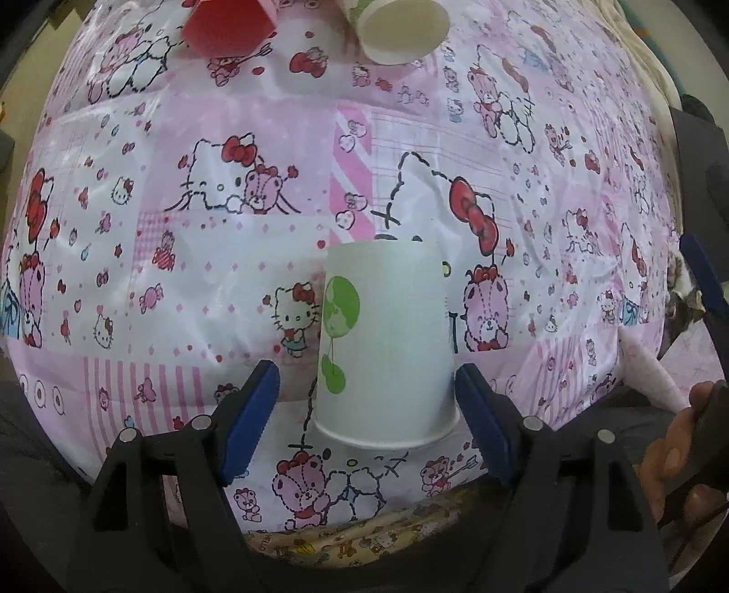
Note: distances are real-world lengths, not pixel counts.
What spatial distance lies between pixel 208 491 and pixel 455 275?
0.571ft

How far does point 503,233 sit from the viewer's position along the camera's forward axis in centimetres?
19.5

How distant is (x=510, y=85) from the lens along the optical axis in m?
0.207

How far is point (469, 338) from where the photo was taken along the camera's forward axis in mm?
185

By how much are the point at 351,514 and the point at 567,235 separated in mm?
315

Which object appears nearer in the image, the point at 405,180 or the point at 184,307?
the point at 184,307

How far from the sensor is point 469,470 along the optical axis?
19.6 cm

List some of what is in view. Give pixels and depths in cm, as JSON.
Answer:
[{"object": "pink Hello Kitty bedspread", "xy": [219, 283], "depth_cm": 13.4}, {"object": "white paper cup", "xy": [385, 347], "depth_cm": 10.5}]

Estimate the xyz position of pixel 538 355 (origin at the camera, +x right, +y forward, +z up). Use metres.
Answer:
(0.149, 0.205, -0.055)

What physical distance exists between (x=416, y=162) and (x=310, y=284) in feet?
0.362

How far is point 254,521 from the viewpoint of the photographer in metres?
0.127

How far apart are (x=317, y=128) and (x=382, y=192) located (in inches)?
2.37

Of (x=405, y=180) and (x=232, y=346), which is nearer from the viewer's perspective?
(x=232, y=346)

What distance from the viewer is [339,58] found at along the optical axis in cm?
15.4

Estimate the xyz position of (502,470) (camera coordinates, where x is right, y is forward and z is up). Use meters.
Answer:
(0.039, 0.062, -0.051)

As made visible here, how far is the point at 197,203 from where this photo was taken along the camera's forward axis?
0.434ft

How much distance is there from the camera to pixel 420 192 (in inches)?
6.89
